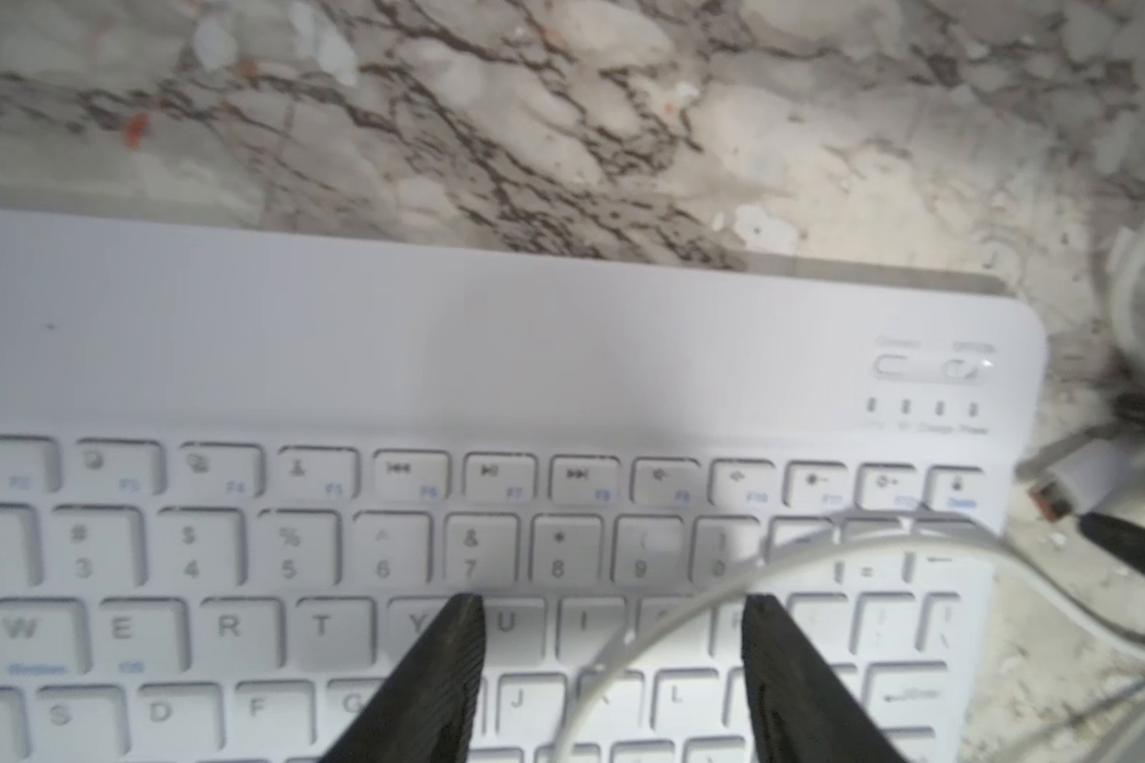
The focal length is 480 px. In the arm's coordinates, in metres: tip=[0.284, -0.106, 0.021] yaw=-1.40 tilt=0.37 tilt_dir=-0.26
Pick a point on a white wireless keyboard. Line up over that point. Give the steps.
White wireless keyboard: at (436, 364)
Going straight down, the gripper lands at: (602, 585)
Error right in the image: about -0.032 m
Error up in the image: about 0.046 m
Image right, in the arm's axes = (cos(yaw), sin(yaw)) = (cos(-1.40), sin(-1.40)) = (0.170, -0.985)
Image up, in the arm's axes = (-sin(yaw), cos(yaw)) = (0.985, 0.170)
Move = error right * image right + error up * image up = -0.032 * (0.170, -0.985) + 0.046 * (0.985, 0.170) = (0.040, 0.039) m
Target = tip + move = (0.284, -0.106) + (0.040, 0.039) = (0.324, -0.067) m
Distance to move = sqrt(0.040^2 + 0.039^2) = 0.056 m
Lined up before the move (within 0.02 m)? 0.056 >= 0.02, so no
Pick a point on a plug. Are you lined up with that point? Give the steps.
Plug: at (1090, 481)
Going straight down, the gripper lands at: (602, 585)
Error right in the image: about 0.122 m
Error up in the image: about 0.013 m
Image right, in the arm's axes = (cos(yaw), sin(yaw)) = (cos(-1.40), sin(-1.40)) = (0.170, -0.985)
Image up, in the arm's axes = (-sin(yaw), cos(yaw)) = (0.985, 0.170)
Move = error right * image right + error up * image up = 0.122 * (0.170, -0.985) + 0.013 * (0.985, 0.170) = (0.034, -0.118) m
Target = tip + move = (0.284, -0.106) + (0.034, -0.118) = (0.318, -0.224) m
Distance to move = sqrt(0.034^2 + (-0.118)^2) = 0.123 m
Lined up (within 0.02 m)? 0.123 >= 0.02, so no
